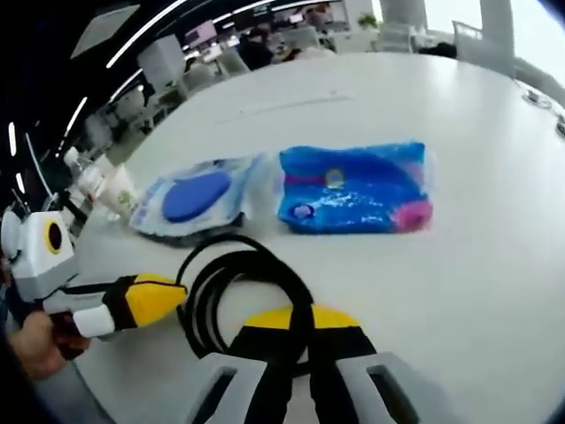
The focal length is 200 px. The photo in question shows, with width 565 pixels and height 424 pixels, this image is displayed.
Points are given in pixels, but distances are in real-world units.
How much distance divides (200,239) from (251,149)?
15.1cm

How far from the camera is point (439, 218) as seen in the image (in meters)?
0.138

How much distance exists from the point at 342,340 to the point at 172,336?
0.505 feet

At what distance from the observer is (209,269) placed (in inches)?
6.46

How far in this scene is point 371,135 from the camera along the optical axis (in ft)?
0.759

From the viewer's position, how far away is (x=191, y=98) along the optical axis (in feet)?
2.758

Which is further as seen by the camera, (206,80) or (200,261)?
(206,80)

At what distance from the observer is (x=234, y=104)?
1.563ft

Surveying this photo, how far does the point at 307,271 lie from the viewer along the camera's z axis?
149 millimetres

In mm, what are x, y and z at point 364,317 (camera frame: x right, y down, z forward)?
(53, 70, 115)

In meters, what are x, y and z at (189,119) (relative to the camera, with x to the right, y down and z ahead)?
(-0.293, -0.285, 0.544)

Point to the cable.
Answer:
[232,289]

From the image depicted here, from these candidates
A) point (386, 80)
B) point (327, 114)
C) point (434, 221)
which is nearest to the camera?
point (434, 221)

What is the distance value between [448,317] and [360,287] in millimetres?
71

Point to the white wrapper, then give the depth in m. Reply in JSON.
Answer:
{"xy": [194, 197], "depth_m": 0.226}

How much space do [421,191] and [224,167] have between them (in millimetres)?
223

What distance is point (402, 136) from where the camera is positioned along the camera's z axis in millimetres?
215

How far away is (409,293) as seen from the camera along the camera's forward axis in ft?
0.371

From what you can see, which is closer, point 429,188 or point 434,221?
point 434,221
